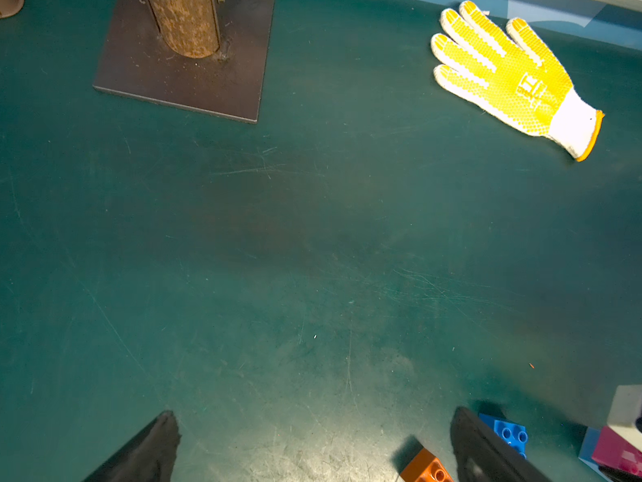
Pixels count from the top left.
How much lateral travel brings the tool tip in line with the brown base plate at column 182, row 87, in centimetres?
12.6 centimetres left
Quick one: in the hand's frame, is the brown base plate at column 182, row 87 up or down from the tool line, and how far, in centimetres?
10.1 centimetres up
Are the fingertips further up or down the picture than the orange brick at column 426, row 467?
up
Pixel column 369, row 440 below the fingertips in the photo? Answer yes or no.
yes
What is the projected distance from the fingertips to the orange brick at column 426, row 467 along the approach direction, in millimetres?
roughly 60 millimetres
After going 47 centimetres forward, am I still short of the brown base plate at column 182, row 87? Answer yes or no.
no
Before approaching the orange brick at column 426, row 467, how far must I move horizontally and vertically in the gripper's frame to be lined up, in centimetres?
9.0 centimetres right; 15.6 centimetres down
